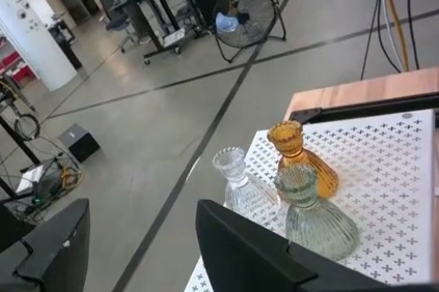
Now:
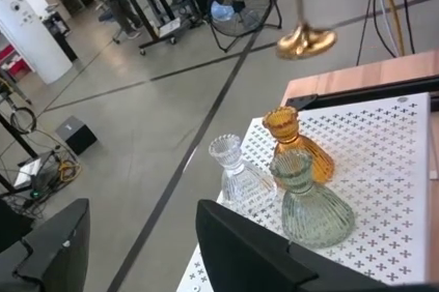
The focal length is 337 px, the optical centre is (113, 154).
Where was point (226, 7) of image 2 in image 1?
[231, 19]
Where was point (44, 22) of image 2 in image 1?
[49, 30]
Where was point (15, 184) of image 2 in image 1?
[17, 190]
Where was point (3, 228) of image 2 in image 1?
[4, 234]
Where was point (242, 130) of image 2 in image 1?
[246, 143]
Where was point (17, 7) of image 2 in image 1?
[23, 15]
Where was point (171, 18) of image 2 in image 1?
[176, 28]
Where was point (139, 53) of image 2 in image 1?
[143, 62]
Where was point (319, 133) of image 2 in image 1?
[323, 147]
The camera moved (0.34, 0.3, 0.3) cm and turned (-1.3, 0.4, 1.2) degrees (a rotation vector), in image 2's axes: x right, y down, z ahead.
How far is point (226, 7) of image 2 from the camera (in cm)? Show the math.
In image 1: (231, 19)
Lens distortion: small
Without the rotation = (231, 19) rotated by (1.3, -0.4, -1.2) degrees = (227, 8)
Disparity in x = 227 − 226 = 1 px, too small to triangulate
Estimated depth ≈ 298.9 cm
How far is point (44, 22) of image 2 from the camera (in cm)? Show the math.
In image 1: (49, 30)
Lens distortion: small
Without the rotation = (49, 30) rotated by (1.3, -0.4, -1.2) degrees = (43, 22)
Disparity in x = 43 − 44 = -1 px, too small to triangulate
Estimated depth ≈ 575.7 cm
